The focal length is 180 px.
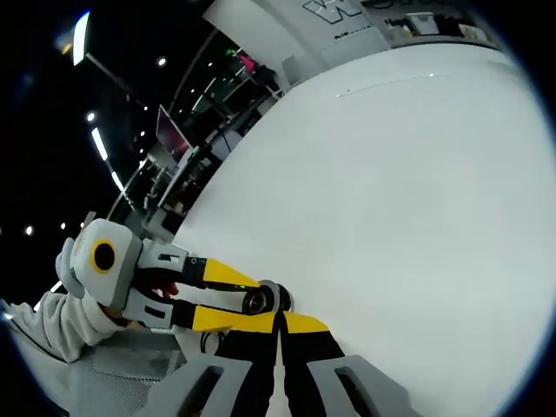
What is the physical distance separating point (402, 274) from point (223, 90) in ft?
12.244

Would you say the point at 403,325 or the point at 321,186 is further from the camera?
the point at 321,186

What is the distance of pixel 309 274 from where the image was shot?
0.145 meters

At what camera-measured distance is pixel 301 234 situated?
0.179m

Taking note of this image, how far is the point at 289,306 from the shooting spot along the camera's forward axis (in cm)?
12.6

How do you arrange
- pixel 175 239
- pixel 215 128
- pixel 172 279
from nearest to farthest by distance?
pixel 172 279, pixel 175 239, pixel 215 128

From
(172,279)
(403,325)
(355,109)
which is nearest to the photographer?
(403,325)

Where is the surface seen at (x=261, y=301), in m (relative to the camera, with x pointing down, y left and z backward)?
(0.062, 0.015, -0.132)

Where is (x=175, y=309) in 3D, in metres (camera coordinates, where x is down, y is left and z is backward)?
(0.069, 0.081, -0.114)

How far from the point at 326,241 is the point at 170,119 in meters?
0.677

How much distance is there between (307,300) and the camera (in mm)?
132

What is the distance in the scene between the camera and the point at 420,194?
4.53 inches

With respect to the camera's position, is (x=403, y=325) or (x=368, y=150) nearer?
(x=403, y=325)

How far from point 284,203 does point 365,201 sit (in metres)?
0.104

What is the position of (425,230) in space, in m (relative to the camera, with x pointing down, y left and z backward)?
(0.007, -0.102, -0.099)

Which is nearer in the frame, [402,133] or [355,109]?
[402,133]

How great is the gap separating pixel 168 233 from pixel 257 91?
3.081 meters

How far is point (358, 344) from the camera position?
8.8 centimetres

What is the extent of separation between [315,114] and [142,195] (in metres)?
4.468

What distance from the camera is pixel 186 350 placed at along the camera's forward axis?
0.179 metres

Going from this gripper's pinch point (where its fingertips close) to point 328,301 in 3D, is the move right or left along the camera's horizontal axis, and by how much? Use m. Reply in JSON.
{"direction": "right", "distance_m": 0.031}

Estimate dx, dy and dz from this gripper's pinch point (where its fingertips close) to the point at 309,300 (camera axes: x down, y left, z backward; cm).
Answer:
(-0.1, -1.9, -0.5)

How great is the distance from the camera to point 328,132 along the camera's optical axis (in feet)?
0.883

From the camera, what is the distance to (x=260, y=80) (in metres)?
1.824

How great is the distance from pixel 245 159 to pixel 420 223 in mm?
444

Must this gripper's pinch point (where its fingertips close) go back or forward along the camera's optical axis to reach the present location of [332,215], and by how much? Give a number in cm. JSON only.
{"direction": "forward", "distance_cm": 4.2}

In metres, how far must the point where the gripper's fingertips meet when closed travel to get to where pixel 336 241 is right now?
0.065
